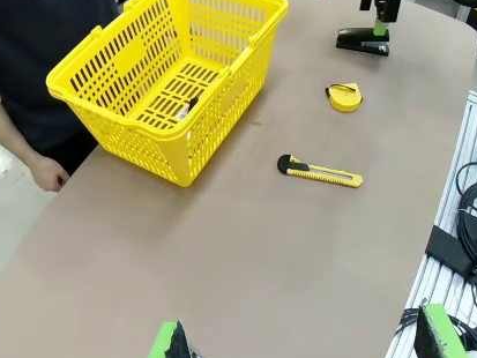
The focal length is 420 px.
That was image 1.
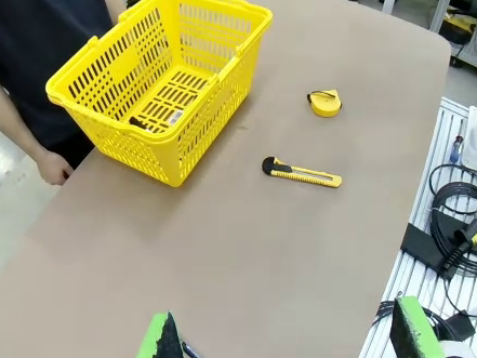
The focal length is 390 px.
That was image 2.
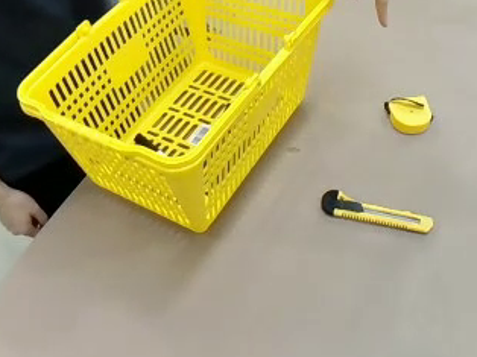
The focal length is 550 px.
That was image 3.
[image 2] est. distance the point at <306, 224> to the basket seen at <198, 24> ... 44.9cm
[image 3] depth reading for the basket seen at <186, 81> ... 85.2cm
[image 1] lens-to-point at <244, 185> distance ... 69.0cm
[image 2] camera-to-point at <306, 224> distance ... 64.6cm
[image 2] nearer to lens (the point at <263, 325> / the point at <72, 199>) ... the point at <263, 325>
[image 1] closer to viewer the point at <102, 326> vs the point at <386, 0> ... the point at <102, 326>
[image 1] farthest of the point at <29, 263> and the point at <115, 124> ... the point at <29, 263>
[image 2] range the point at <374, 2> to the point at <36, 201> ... 265.1cm
